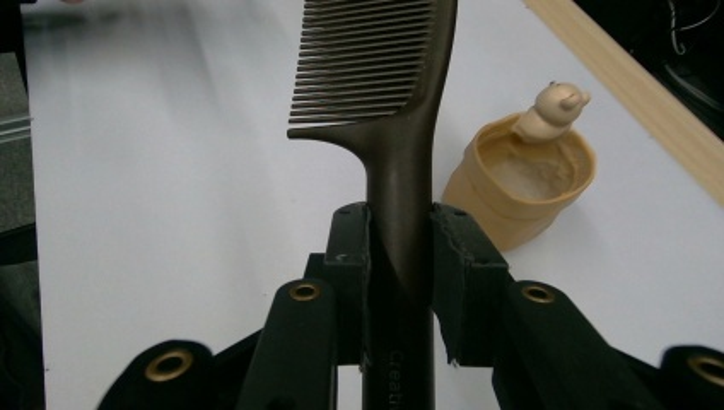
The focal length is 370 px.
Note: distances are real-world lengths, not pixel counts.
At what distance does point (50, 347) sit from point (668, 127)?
55.5 centimetres

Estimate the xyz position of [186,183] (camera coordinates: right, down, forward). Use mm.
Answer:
(-134, -16, 283)

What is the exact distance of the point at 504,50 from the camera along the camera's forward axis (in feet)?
1.249

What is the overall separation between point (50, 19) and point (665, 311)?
1.914ft

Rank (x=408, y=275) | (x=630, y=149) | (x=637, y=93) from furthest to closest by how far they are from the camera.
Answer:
(x=637, y=93)
(x=630, y=149)
(x=408, y=275)

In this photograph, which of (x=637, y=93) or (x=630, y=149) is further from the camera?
(x=637, y=93)

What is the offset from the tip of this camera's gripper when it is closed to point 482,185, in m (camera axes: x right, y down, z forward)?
(0.063, -0.018, 0.107)

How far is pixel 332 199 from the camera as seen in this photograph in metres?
0.285

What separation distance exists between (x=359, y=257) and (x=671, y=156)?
1.267 feet

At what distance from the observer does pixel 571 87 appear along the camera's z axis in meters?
0.215

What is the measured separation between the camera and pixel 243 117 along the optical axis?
31.7 cm

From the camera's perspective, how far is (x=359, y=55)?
0.095m

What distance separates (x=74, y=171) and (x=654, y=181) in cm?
47.3

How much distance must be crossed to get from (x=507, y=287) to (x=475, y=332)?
0.011 meters

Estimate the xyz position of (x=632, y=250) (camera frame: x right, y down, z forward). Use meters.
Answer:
(0.209, 0.035, 0.283)

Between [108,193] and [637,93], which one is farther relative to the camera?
[637,93]

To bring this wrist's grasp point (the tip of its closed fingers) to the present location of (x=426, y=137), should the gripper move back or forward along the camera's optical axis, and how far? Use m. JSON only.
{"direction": "back", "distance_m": 0.023}

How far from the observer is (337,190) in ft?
0.947

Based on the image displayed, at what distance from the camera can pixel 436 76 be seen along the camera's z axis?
3.59 inches

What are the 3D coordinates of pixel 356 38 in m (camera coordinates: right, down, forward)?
(-0.001, -0.044, 0.097)

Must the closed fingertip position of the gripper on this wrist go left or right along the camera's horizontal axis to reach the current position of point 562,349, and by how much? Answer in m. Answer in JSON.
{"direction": "right", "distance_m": 0.020}

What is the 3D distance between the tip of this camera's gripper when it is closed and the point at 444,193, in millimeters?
171

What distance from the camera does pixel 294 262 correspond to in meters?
0.260

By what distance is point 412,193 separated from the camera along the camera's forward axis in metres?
0.087

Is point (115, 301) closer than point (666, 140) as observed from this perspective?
Yes

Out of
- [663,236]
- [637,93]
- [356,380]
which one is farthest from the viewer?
[637,93]

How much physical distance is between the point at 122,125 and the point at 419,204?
310 millimetres
